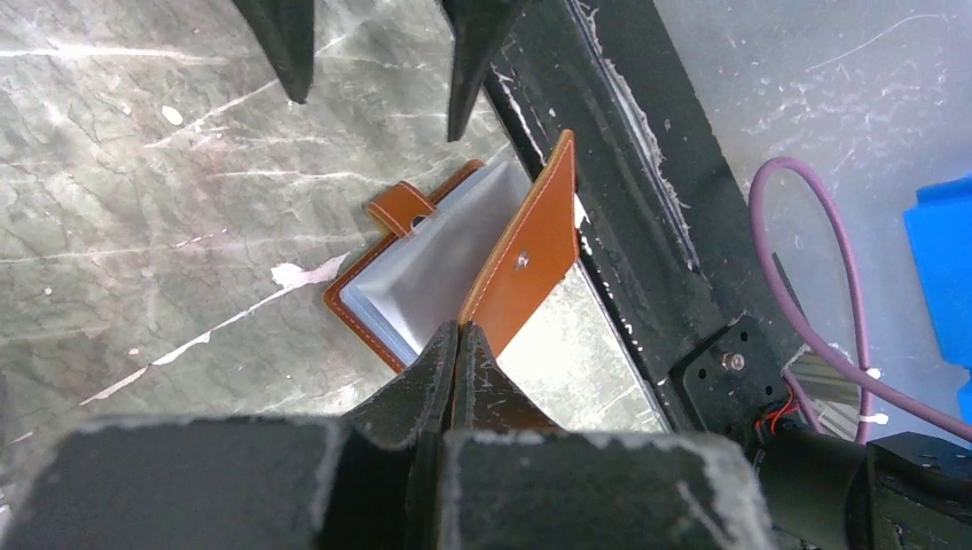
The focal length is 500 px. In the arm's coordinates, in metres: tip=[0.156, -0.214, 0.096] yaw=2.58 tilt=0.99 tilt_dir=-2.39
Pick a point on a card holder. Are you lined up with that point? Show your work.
Card holder: at (463, 246)
Going straight down, the gripper lands at: (419, 327)
Offset right in the picture ≈ 0.021 m
Offset up in the picture ≈ 0.034 m
Picture right, in the arm's axes = (cos(yaw), sin(yaw)) = (cos(2.58), sin(2.58)) = (-0.846, 0.533)
Picture up, in the arm's axes = (-sin(yaw), cos(yaw)) = (-0.533, -0.846)
Move = offset right · picture right + offset up · picture up = 0.021 · (-0.846, 0.533) + 0.034 · (-0.533, -0.846) = (-0.036, -0.018) m
Target = tip + move = (0.156, -0.214) + (-0.036, -0.018) = (0.120, -0.232) m
Length of the move = √((-0.036)² + (-0.018)²) = 0.040 m
Lined up (within 0.02 m)? 0.040 ≥ 0.02, so no
